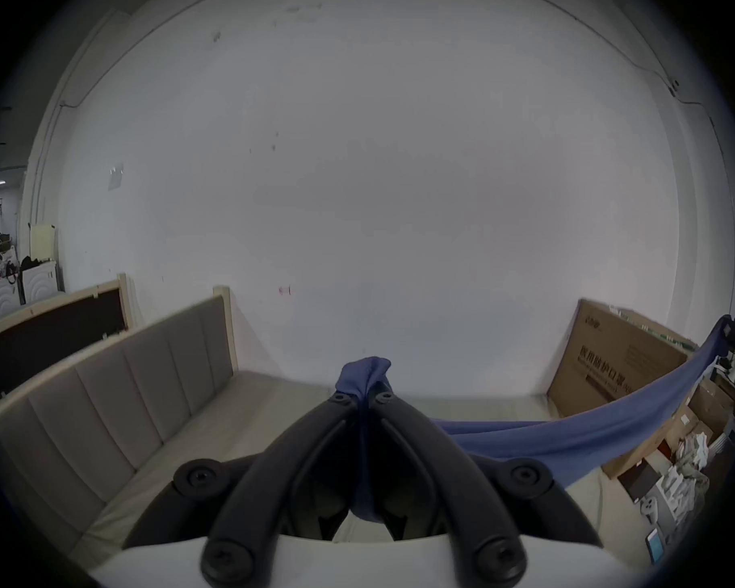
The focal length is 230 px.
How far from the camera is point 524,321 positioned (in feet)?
2.58

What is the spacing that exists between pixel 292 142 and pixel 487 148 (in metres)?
0.71

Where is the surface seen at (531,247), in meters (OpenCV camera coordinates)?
(0.619, -0.170, 0.716)

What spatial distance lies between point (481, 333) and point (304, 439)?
0.88 meters

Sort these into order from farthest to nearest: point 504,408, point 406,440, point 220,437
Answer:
1. point 504,408
2. point 220,437
3. point 406,440

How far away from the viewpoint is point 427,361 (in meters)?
0.85

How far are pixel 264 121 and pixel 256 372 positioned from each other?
1058 mm

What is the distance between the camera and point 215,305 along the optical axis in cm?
74.6

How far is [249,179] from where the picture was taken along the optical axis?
727mm

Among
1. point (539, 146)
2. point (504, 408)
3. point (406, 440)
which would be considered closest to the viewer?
point (406, 440)

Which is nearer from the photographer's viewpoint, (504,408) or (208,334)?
(208,334)

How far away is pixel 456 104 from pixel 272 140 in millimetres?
701

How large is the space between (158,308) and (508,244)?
5.404 feet

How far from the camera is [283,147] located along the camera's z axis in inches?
27.35

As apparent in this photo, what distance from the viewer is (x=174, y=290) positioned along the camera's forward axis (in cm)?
85.2

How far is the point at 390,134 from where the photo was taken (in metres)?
0.66

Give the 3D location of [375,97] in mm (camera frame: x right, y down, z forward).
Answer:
(33, -708, 630)

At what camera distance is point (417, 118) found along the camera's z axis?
64.1cm

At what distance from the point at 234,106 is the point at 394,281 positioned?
3.304ft

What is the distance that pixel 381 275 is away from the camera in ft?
2.58

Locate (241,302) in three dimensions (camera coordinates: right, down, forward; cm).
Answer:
(-51.2, 3.5, 84.8)

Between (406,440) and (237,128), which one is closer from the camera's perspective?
(406,440)
